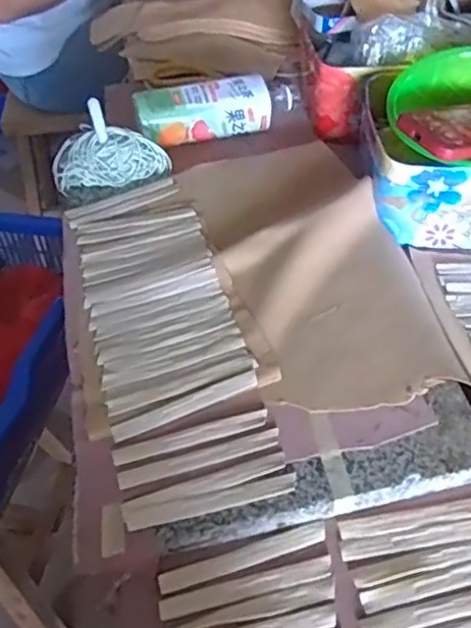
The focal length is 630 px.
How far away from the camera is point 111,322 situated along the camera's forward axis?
1.791ft

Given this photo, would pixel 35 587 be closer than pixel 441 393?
No

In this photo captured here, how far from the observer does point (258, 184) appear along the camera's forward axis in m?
0.670

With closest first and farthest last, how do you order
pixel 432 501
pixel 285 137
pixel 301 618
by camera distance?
pixel 301 618
pixel 432 501
pixel 285 137

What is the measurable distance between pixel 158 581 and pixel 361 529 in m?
0.142

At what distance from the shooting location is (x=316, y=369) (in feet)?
1.652

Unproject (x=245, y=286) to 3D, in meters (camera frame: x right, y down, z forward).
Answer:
(0.009, -0.024, 0.558)

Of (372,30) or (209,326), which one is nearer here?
(209,326)

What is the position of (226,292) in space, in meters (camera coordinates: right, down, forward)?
(-0.007, -0.020, 0.558)

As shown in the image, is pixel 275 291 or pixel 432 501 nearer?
pixel 432 501

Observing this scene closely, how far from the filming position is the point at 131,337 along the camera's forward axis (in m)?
0.535

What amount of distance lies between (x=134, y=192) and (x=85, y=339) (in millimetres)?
201

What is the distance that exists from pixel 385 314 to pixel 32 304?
16.84 inches

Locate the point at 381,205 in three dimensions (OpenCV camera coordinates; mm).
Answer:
(146, -108, 609)

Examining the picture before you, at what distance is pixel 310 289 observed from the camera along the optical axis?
55.1cm

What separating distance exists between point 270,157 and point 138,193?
15.9cm

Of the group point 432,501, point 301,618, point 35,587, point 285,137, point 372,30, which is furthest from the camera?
point 35,587

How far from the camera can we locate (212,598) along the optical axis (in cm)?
42.3

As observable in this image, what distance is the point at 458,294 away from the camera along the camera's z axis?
0.575 metres

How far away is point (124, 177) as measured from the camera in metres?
0.678

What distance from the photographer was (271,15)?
93.7 centimetres

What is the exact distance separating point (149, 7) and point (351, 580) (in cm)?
88.8

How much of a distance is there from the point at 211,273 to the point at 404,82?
289 millimetres
